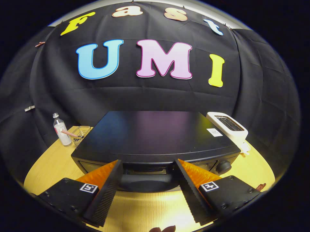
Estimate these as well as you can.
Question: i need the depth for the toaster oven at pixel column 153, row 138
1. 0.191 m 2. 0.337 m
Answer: 1. 0.191 m

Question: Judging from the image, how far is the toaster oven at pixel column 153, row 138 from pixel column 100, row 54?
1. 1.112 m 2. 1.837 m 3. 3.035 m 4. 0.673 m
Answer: 4. 0.673 m

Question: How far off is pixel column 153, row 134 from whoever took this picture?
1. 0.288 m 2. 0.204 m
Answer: 2. 0.204 m

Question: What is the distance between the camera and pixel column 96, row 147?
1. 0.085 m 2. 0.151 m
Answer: 2. 0.151 m

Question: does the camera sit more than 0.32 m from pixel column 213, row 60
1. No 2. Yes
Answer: 2. Yes

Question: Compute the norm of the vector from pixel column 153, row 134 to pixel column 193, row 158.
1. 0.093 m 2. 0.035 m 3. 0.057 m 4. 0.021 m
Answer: 1. 0.093 m

